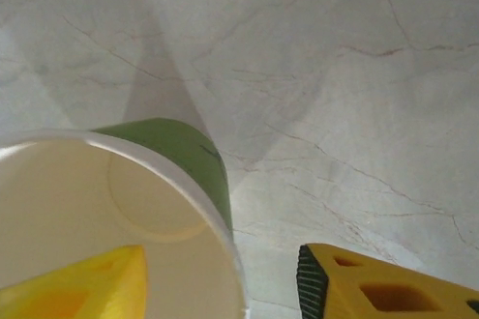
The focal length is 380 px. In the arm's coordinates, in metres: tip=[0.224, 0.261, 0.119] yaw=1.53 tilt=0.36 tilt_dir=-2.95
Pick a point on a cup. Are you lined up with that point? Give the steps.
Cup: pixel (87, 227)
Spot straight below the gripper: (223, 265)
Error right in the image ≈ -0.068 m
Error up in the image ≈ -0.021 m (measured parallel to the ground, though from here the point appears above the landing spot)
Image right, in the arm's axes = (cos(yaw), sin(yaw)) = (cos(1.53), sin(1.53)) = (0.041, 0.999)
Image up, in the arm's axes = (-sin(yaw), cos(yaw)) = (-0.999, 0.041)
Move = error right · image right + error up · image up = -0.068 · (0.041, 0.999) + (-0.021) · (-0.999, 0.041) = (0.018, -0.069) m
New position = tip + move = (0.224, 0.261) + (0.018, -0.069) = (0.242, 0.192) m
Distance to move = √(0.018² + (-0.069)²) = 0.071 m
Lined up (within 0.02 m)? 0.071 ≥ 0.02, so no
